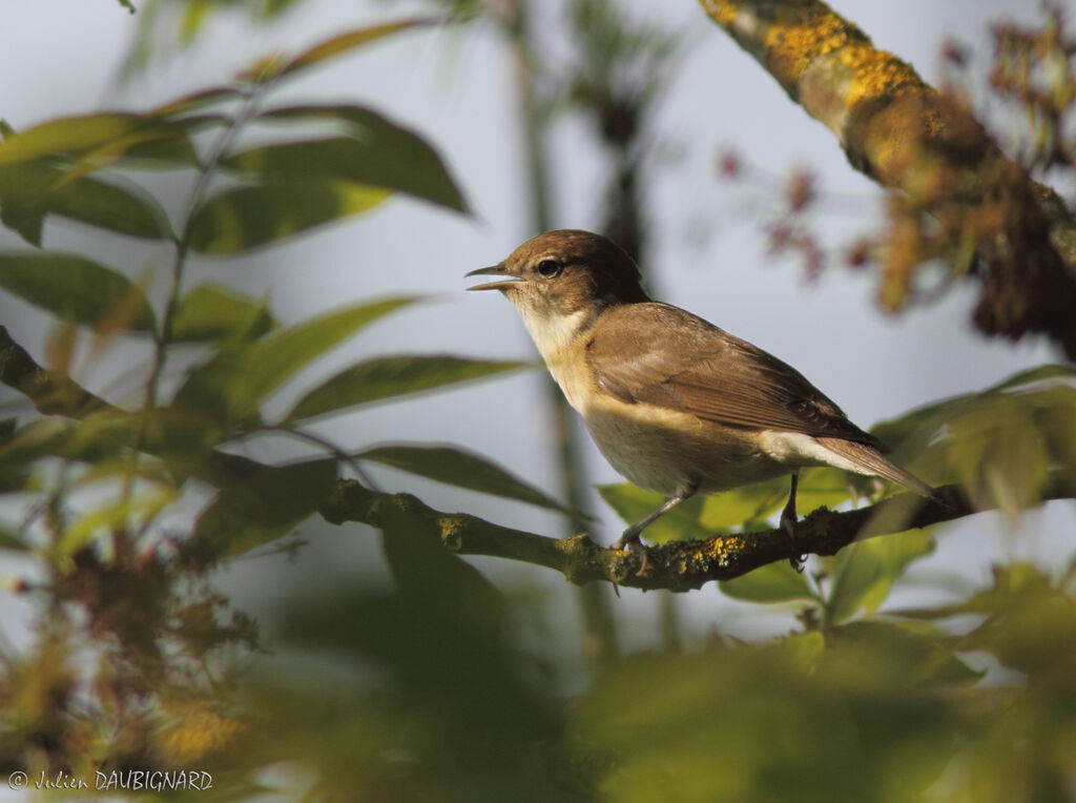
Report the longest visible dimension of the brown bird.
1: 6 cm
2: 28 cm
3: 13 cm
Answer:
3
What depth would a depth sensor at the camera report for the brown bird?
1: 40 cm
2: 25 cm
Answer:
1
